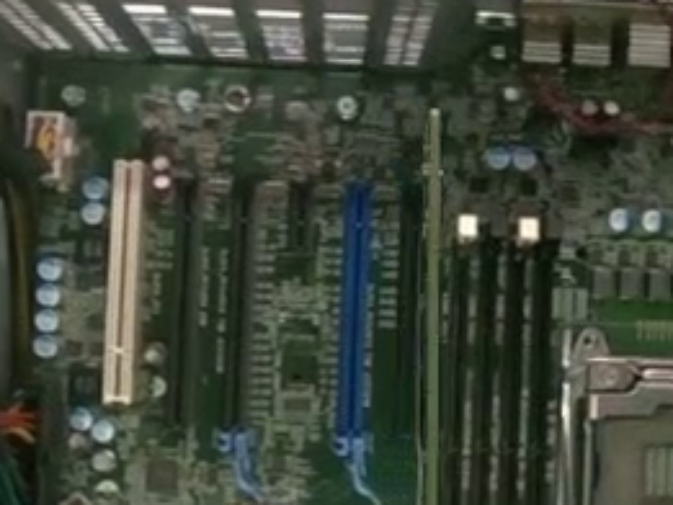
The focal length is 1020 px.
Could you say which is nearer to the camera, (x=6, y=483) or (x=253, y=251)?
(x=6, y=483)

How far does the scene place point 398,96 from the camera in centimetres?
37.7

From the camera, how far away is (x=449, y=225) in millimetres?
374

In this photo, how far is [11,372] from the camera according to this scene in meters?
0.366

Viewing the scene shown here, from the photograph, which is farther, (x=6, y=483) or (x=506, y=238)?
(x=506, y=238)

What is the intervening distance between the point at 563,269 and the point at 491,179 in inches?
1.68

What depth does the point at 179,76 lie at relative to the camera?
1.239ft

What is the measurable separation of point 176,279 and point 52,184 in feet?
0.189

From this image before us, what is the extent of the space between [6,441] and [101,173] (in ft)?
0.335

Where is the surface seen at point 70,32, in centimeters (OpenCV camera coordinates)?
(-8.7, -7.2, 33.8)

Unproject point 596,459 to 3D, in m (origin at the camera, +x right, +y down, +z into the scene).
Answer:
(0.095, 0.076, 0.367)

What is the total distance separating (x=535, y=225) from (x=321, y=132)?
0.281 feet

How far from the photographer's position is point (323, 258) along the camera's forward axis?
0.374 m

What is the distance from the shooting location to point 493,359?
37.1 centimetres

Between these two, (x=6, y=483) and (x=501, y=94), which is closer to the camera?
(x=6, y=483)

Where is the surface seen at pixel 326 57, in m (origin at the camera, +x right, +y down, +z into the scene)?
(-0.003, -0.068, 0.359)

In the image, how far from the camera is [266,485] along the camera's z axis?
0.369 meters

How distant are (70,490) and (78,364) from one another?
46 millimetres

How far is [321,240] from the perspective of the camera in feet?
1.226

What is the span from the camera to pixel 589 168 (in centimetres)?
37.5

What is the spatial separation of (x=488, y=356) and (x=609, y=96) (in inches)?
4.21
